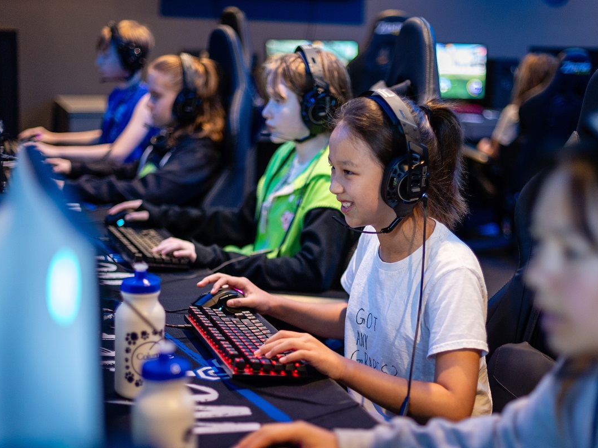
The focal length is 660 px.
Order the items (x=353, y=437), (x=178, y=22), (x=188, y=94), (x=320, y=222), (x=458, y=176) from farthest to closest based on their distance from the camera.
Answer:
(x=178, y=22) → (x=188, y=94) → (x=320, y=222) → (x=458, y=176) → (x=353, y=437)

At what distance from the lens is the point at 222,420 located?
0.89 metres

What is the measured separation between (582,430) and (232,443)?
41cm

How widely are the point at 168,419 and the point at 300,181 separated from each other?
1.18m

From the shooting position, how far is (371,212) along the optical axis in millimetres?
1200

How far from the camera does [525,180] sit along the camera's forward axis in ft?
12.1

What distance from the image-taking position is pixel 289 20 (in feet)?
16.6

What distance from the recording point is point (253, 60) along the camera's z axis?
4.66m

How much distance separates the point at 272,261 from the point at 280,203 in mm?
248

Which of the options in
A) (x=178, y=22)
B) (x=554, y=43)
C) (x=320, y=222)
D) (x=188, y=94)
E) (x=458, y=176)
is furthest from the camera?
(x=554, y=43)

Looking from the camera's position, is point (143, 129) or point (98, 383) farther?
point (143, 129)

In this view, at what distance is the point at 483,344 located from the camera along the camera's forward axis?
101 cm

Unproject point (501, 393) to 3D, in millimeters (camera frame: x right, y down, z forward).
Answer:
(359, 301, 1171)

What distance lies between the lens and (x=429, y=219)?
1.22 meters

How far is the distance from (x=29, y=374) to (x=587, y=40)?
239 inches

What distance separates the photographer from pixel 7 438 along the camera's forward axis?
621 millimetres

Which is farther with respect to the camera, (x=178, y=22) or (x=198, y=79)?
(x=178, y=22)

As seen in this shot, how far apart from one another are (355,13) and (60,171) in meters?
3.26

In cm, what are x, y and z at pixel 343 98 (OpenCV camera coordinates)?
(12, -34, 177)

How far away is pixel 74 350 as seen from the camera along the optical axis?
52 cm

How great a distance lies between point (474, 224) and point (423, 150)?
306 cm

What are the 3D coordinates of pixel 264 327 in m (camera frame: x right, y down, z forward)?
(-0.06, 0.19, 1.21)

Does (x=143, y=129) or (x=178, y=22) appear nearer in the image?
(x=143, y=129)
